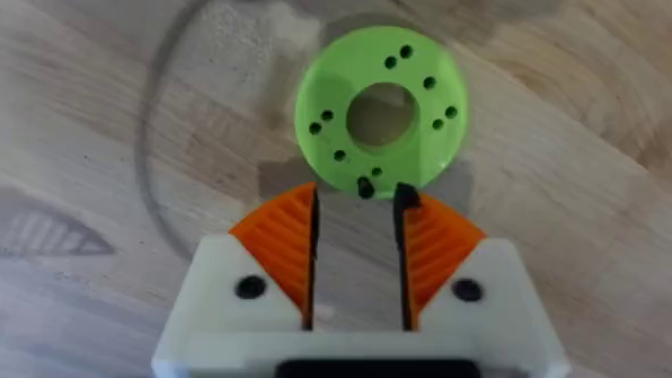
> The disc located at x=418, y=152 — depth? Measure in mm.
211 millimeters
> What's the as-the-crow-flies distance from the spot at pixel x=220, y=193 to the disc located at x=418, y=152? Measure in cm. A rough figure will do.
11 centimeters
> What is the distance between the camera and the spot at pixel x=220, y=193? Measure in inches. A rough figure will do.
9 inches
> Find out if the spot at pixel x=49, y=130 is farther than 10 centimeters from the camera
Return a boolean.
true
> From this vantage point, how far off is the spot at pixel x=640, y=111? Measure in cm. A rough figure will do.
23 centimeters
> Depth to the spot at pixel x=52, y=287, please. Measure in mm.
255 millimeters
